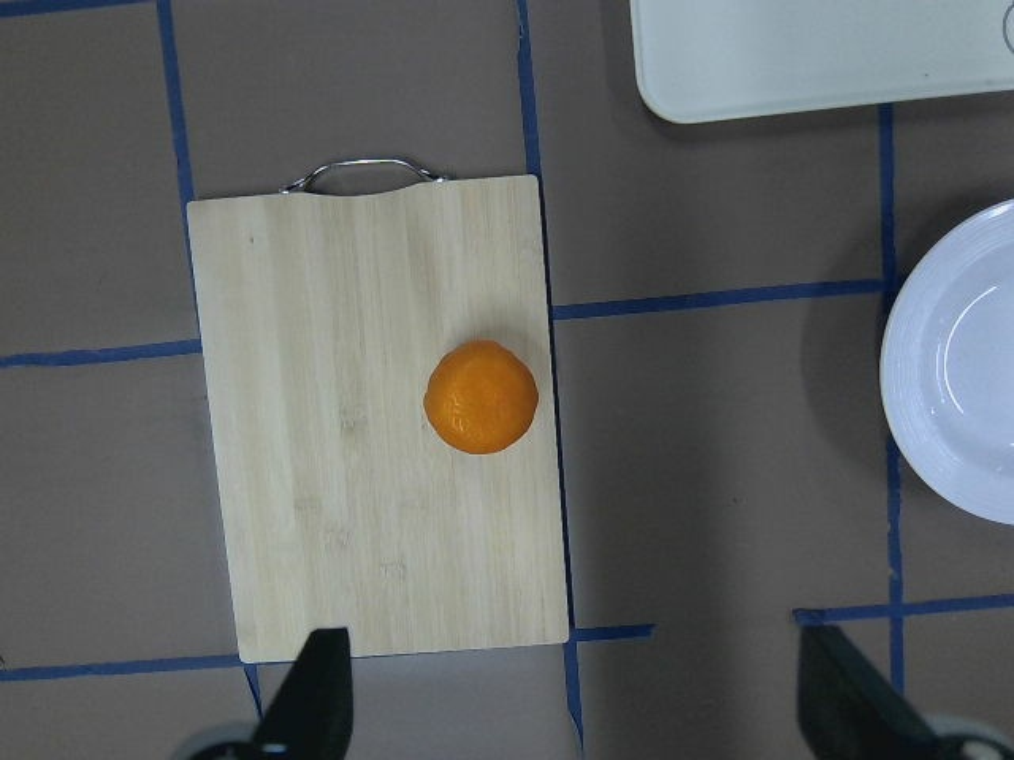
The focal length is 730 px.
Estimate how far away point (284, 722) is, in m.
0.113
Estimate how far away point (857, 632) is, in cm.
54.3
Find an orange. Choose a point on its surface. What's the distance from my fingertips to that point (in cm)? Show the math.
Where the fingertips would meet: pixel (568, 646), depth ~ 16.0 cm
Orange: pixel (480, 398), depth ~ 44.5 cm
Forward = object depth - fingertip depth = 44.5 - 16.0 = 28.5 cm
Right of the fingertips ~ -3.1 cm
Down from the fingertips ~ -4.8 cm
Distance = sqrt(forward**2 + right**2 + down**2) = sqrt(28.5**2 + (-3.1)**2 + (-4.8)**2) = 29.1 cm
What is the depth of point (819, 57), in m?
0.491
